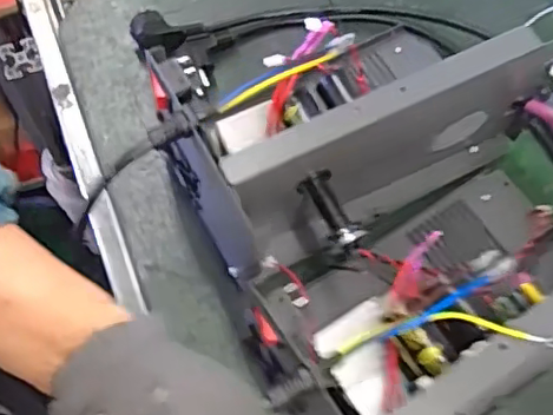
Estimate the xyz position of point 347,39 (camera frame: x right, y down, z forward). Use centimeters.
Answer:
(4.9, -12.5, 50.7)

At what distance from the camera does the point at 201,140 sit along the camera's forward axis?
439 mm

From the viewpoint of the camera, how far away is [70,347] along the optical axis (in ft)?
0.985

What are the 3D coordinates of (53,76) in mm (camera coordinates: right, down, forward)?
(-234, -138, 671)

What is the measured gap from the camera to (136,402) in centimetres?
29.3

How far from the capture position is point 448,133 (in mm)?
573

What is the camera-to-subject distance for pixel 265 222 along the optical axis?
0.574 meters

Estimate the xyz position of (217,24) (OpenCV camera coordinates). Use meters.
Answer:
(-0.063, -0.186, 0.673)

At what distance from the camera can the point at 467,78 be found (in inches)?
18.35

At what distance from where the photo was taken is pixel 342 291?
577 millimetres

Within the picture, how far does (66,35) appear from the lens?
665 millimetres

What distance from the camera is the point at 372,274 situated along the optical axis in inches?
22.77
